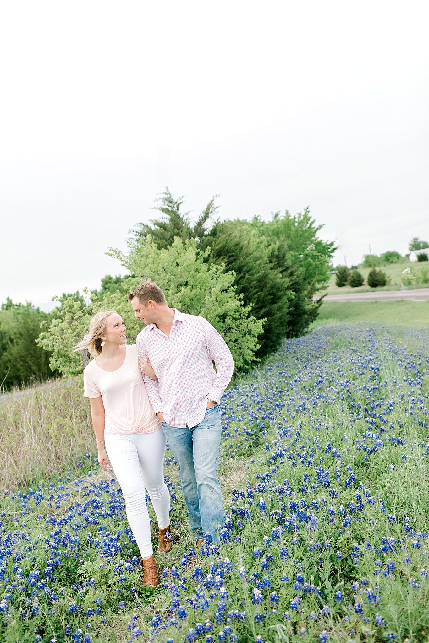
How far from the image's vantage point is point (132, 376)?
11.8 ft

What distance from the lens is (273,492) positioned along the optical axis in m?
3.86

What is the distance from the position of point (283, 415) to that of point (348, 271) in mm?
49650

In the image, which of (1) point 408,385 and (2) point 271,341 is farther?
(2) point 271,341

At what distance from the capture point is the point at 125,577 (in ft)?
10.9

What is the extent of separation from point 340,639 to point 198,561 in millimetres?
1521

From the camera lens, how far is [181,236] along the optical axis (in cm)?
1127

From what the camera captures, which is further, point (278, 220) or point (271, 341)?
point (278, 220)

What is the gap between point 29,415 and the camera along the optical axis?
791 centimetres

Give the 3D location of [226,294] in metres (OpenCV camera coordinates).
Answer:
(0.27, -0.58, 9.77)

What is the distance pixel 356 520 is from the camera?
3.19 metres

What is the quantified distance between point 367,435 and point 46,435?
209 inches

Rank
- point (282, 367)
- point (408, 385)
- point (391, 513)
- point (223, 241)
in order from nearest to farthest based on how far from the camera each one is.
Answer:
point (391, 513) → point (408, 385) → point (282, 367) → point (223, 241)

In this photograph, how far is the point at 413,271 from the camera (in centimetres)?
3872

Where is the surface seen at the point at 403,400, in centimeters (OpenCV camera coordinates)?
(231, 97, 545)

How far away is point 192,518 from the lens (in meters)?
3.76

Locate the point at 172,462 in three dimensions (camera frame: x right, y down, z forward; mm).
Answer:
(-539, 1789, 5633)

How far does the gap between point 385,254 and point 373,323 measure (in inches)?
2562

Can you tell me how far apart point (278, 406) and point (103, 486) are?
2672mm

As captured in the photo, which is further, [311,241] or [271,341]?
[311,241]

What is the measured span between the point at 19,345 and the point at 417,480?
1847 cm

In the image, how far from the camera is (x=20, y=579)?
334 cm

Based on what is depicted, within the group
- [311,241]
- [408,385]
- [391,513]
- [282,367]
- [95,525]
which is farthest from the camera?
[311,241]
